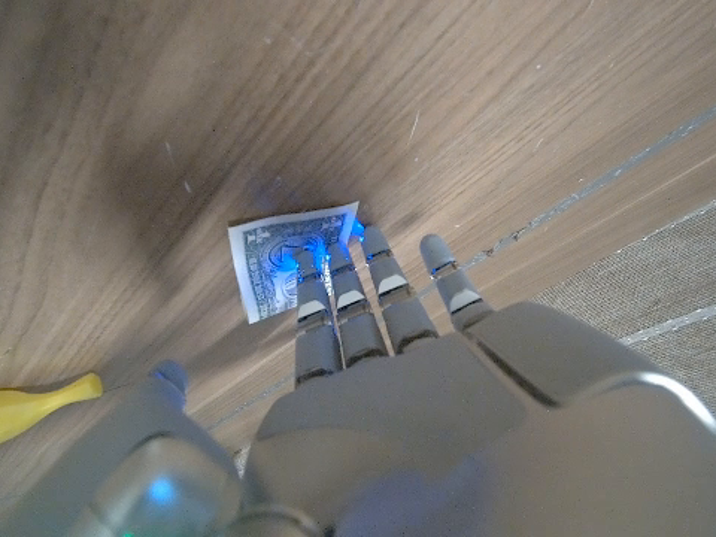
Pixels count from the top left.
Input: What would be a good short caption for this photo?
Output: Robot hand reaching for paper money
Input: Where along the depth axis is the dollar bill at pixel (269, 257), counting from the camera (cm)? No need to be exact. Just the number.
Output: 14
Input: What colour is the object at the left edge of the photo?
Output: The object at the left edge is yellow.
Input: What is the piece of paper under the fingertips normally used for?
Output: It is money, normally used to pay for things.
